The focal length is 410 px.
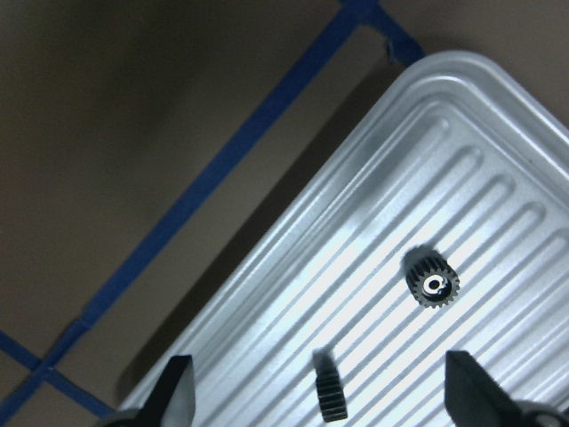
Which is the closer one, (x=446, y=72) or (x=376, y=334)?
(x=446, y=72)

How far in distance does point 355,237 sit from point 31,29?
172 mm

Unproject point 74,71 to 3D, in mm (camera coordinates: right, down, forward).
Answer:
(-96, -64, 186)

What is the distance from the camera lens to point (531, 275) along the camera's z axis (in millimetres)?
198

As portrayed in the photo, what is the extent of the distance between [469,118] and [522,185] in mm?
40

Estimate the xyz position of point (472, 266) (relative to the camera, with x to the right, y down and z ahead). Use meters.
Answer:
(0.089, 0.025, 0.198)

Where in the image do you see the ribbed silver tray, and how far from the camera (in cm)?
(293, 294), 20.5 cm

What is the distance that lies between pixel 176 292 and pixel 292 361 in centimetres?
7.1

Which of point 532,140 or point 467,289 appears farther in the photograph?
point 467,289

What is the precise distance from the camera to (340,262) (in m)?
0.199

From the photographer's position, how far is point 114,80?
18.7 centimetres

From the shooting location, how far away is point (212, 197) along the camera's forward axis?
0.200m

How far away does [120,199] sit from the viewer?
20.2cm

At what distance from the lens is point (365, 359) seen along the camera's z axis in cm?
21.5

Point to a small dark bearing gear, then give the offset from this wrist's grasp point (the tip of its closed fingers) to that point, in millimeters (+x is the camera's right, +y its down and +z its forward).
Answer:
(431, 285), offset (57, -24, 36)

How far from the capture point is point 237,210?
0.202 meters

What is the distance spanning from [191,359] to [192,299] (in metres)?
0.074

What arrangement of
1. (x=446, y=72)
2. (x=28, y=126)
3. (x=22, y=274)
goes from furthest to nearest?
(x=22, y=274)
(x=28, y=126)
(x=446, y=72)

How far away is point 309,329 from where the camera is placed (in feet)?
0.692
